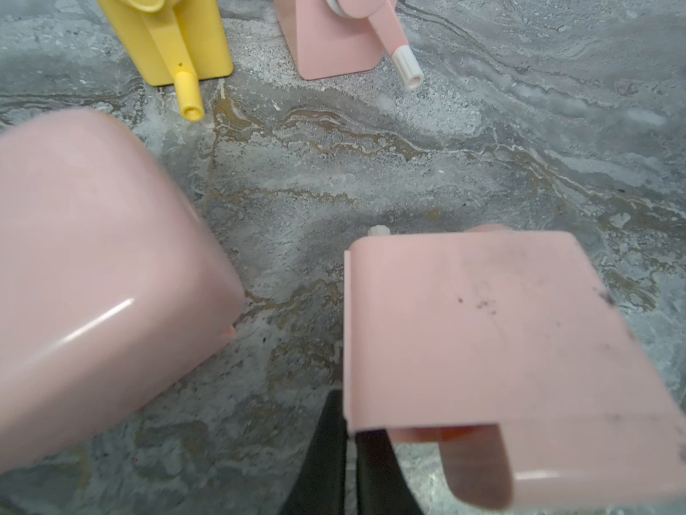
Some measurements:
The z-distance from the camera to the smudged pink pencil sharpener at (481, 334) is 83 mm.
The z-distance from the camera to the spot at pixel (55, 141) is 60 mm.
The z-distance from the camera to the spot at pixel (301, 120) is 161 mm.
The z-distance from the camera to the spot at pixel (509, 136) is 176 mm.
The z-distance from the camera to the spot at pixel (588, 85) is 199 mm.
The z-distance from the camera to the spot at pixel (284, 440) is 118 mm.
